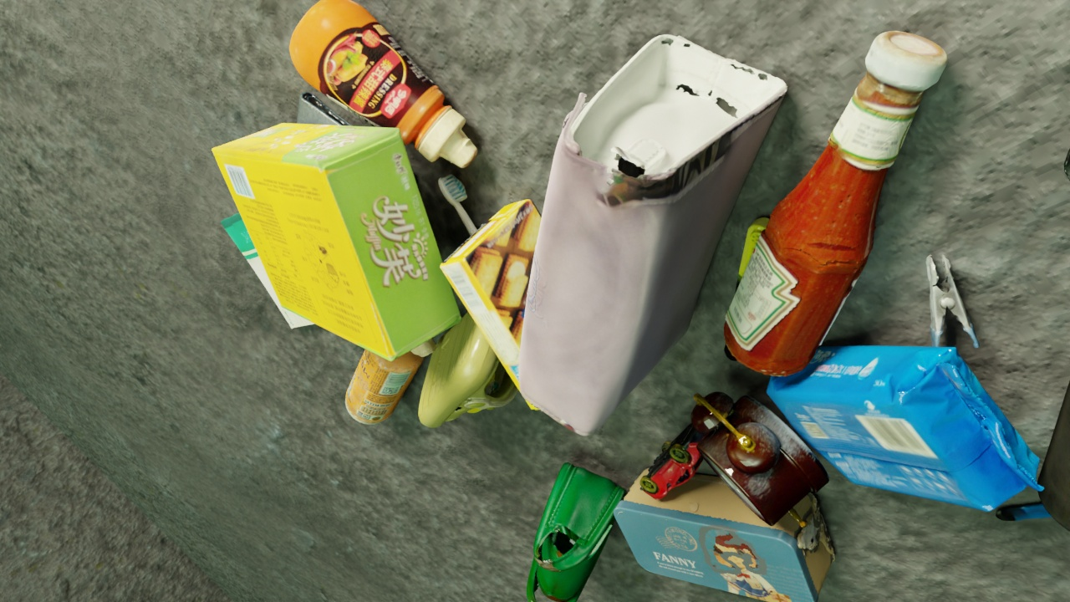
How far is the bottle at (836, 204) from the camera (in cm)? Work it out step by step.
Edge pixels: (927, 39), (744, 367)
Real size: about 20.8 cm
Size in the image = sqrt((927 - 744)^2 + (367 - 39)^2) = 376 px
Focal length: about 770 px
Distance from the camera = focal length * real size / size in the image = 770 * 20.8 / 376 = 42.6 cm
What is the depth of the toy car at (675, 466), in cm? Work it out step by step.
Edge pixels: (701, 434), (644, 491)
Real size: about 6.6 cm
Size in the image = sqrt((701 - 644)^2 + (491 - 434)^2) = 81 px
Distance from the camera = focal length * real size / size in the image = 770 * 6.6 / 81 = 62.7 cm
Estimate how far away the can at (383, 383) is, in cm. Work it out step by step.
Edge pixels: (405, 353), (369, 424)
Real size: about 8.5 cm
Size in the image = sqrt((405 - 369)^2 + (424 - 353)^2) = 80 px
Distance from the camera = focal length * real size / size in the image = 770 * 8.5 / 80 = 81.8 cm
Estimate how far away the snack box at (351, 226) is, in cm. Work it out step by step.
Edge pixels: (303, 124), (390, 360)
Real size: about 20.1 cm
Size in the image = sqrt((390 - 303)^2 + (360 - 124)^2) = 252 px
Distance from the camera = focal length * real size / size in the image = 770 * 20.1 / 252 = 61.4 cm
